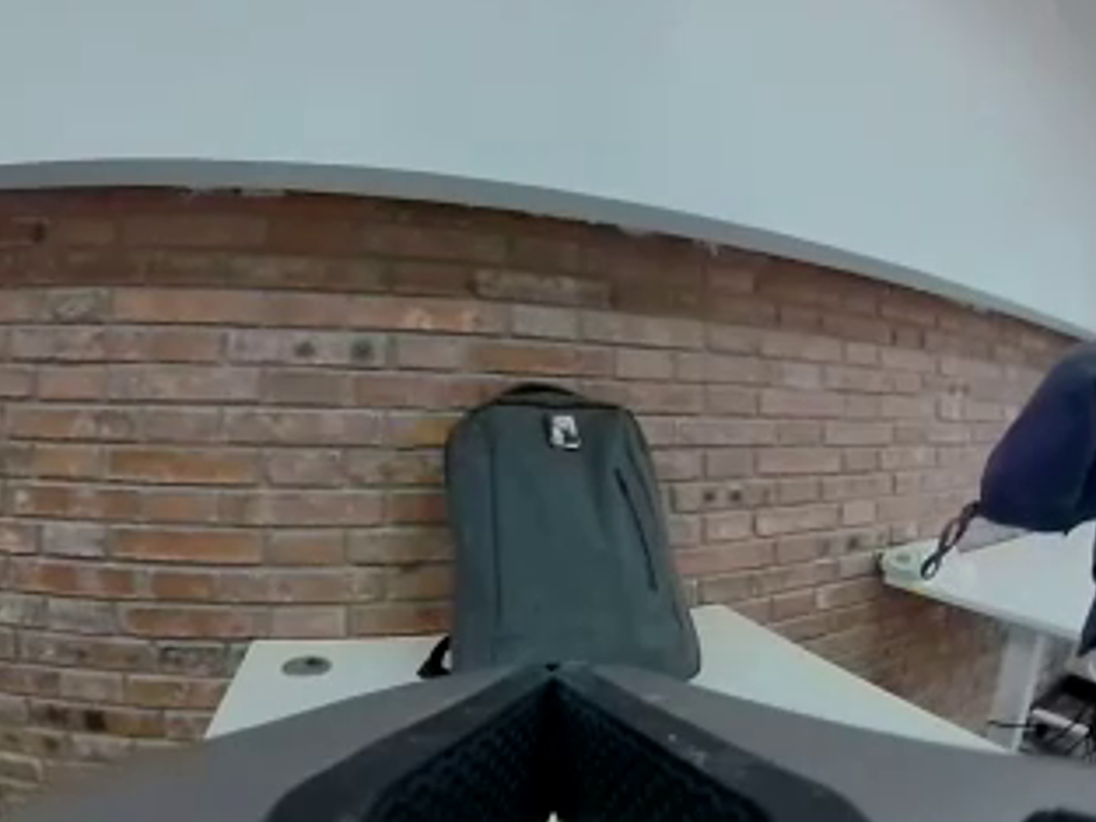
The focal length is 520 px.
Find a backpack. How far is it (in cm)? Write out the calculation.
Position in the image: (562, 543)
Endpoints: (449, 529), (667, 529)
Size in pixels = 667 - 449 = 218 px
Physical size ≈ 26.5 cm
Depth = focal length · physical size / size in pixels = 520 · 26.5 / 218 = 63.2 cm
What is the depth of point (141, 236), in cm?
65.7
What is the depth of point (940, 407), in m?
1.11
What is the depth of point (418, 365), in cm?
77.3
